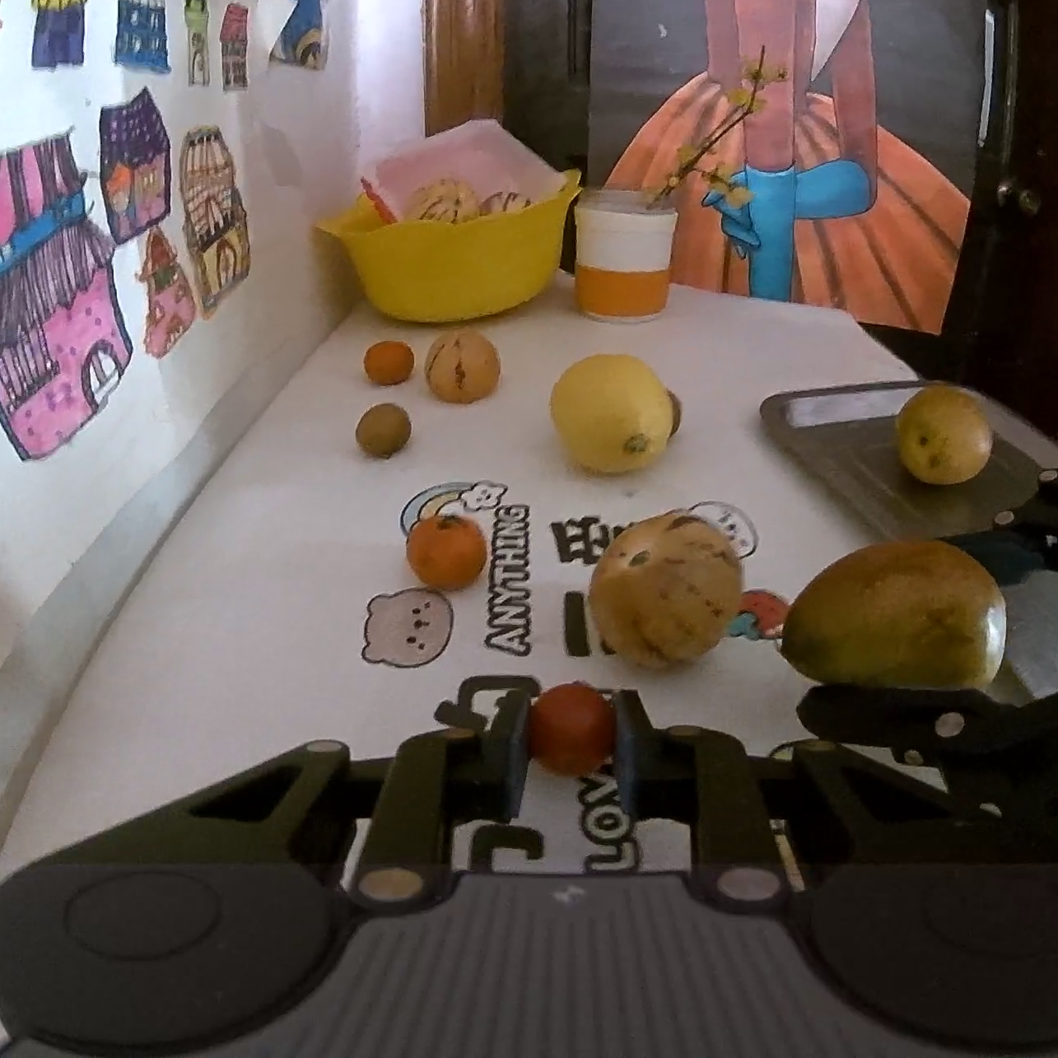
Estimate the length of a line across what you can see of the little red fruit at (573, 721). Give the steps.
Actual size ≈ 2.3 cm
Edge pixels: (573, 682), (573, 776)
Size in pixels = 776 - 682 = 94 px
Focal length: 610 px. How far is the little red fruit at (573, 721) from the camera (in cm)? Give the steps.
Depth = focal length × actual size / size in pixels = 610 × 2.3 / 94 = 14.9 cm
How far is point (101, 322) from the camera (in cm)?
16.8
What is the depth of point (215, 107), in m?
0.217
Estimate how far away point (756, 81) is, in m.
0.300
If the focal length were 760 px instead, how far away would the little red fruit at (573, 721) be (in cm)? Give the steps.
Depth = focal length × actual size / size in pixels = 760 × 2.3 / 94 = 18.6 cm
